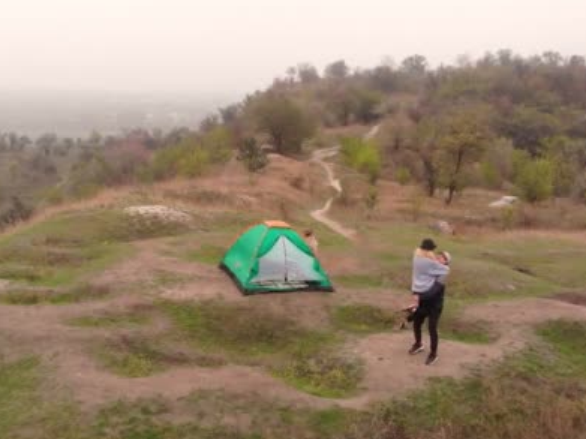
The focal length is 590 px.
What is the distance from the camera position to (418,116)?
80.8 meters

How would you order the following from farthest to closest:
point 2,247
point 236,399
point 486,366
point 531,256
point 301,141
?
point 301,141, point 531,256, point 2,247, point 486,366, point 236,399

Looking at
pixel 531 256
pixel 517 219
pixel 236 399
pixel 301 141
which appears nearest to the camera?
pixel 236 399

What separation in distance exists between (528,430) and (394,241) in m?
15.4

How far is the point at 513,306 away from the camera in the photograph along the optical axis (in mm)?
15029

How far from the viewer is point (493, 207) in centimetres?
4127

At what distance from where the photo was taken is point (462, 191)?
47910 millimetres

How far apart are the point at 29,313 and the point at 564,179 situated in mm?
45980

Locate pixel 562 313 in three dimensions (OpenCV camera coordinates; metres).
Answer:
(6.32, 2.23, 14.29)

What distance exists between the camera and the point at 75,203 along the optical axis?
28.2m

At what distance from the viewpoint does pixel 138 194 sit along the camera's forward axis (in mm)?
28901

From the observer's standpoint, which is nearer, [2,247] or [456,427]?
[456,427]

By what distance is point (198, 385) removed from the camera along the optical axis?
9866 mm

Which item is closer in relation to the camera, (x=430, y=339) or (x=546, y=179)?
(x=430, y=339)

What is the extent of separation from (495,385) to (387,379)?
189 cm

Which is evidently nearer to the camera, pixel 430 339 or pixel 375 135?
pixel 430 339

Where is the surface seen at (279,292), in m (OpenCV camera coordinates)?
(-0.35, 1.87, 14.89)

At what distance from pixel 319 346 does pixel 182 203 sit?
17477 mm

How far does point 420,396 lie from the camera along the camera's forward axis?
10.1 metres

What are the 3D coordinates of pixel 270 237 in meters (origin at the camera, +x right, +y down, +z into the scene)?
(-0.63, 0.49, 15.99)

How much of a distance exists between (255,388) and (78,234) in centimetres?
1331

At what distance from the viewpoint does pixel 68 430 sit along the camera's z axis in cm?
833

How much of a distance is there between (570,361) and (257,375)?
6.43 metres
